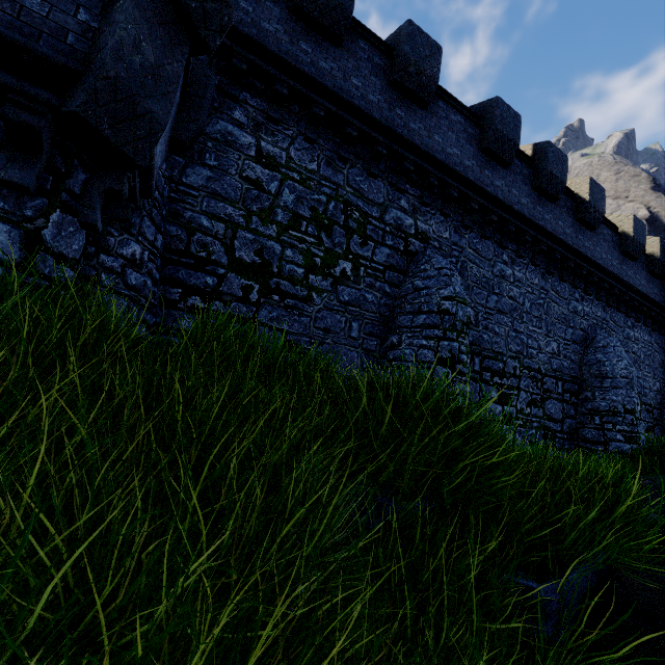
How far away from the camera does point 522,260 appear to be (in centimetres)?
1270

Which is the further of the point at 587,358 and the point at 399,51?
the point at 587,358

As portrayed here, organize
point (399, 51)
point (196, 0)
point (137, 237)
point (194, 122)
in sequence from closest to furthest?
point (196, 0) < point (137, 237) < point (194, 122) < point (399, 51)

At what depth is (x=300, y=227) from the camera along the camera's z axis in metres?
8.27

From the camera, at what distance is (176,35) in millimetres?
4246

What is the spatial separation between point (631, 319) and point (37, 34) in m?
22.8

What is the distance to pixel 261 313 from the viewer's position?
762 cm

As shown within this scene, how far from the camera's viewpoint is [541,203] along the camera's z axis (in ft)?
41.8

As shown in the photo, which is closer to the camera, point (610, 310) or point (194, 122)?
point (194, 122)

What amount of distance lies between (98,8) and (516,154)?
505 inches

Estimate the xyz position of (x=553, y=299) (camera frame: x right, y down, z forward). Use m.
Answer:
(9.00, -1.33, 13.55)

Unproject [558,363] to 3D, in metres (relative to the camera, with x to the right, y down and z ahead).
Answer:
(9.10, 1.23, 13.38)

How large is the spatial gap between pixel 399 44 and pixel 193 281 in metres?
8.83

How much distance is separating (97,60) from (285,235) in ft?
15.7

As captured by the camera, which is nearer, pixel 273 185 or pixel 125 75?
pixel 125 75

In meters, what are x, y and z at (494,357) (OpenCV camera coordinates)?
(5.57, 0.88, 11.47)

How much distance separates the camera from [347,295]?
28.8ft

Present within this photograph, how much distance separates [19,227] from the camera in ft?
11.8

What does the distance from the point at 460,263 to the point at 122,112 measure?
32.2 ft

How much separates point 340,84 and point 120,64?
258 inches

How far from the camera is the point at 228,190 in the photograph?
7457mm

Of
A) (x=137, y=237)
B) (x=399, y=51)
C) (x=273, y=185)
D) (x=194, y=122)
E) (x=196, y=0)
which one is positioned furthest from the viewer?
(x=399, y=51)

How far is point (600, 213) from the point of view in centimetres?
1399
